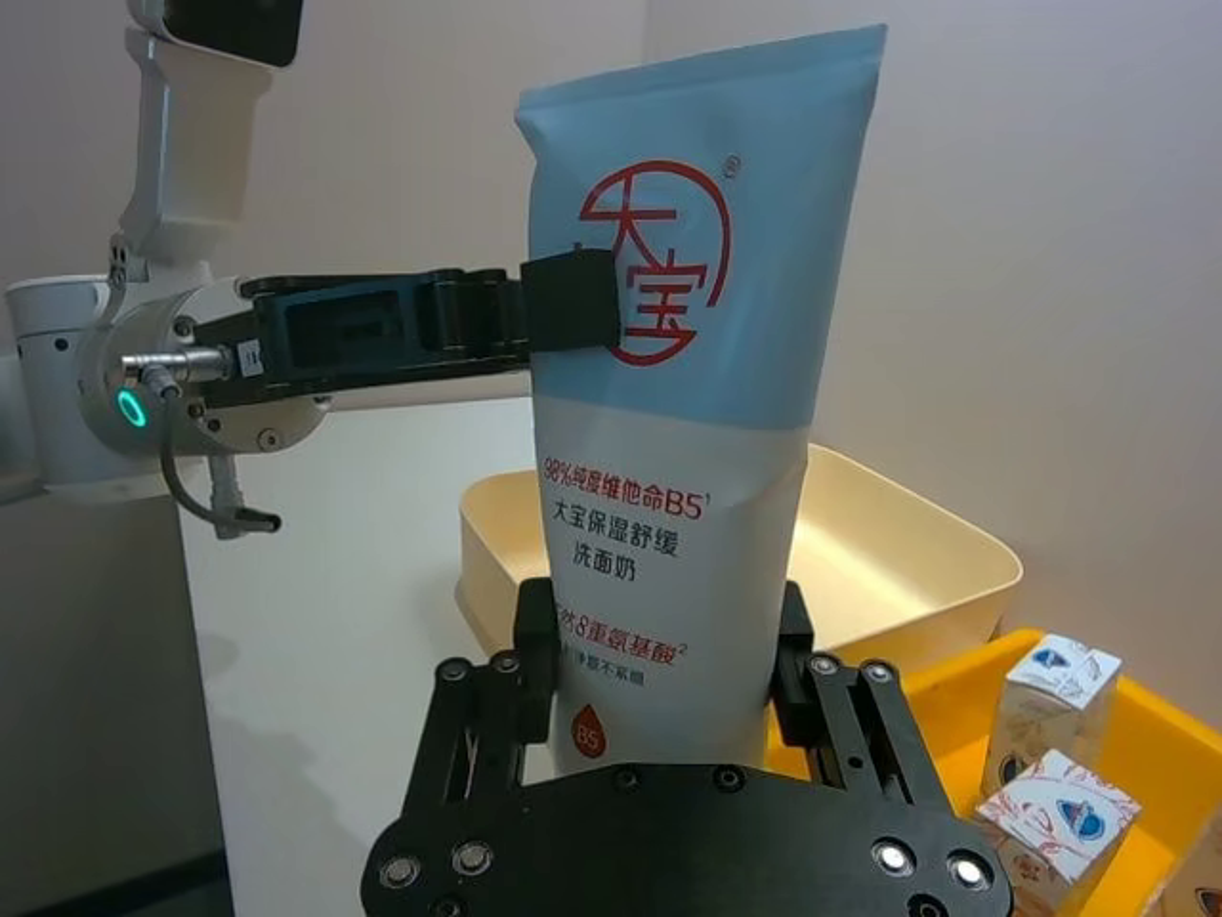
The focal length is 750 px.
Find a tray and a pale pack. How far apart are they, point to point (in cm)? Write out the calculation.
Tray: at (905, 583), depth ≈ 59.3 cm
Pale pack: at (1058, 692), depth ≈ 33.9 cm
Gap across the image ≈ 2.9 cm
Depth gap = 59.3 − 33.9 = 25.4 cm
Straight-line distance = √(gap across the image² + depth gap²) = √(2.9² + 25.4²) = 25.6 cm
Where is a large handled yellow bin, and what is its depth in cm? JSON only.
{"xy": [1159, 755], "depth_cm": 39.1}
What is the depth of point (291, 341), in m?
0.160
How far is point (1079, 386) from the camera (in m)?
0.478
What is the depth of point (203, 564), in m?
0.538
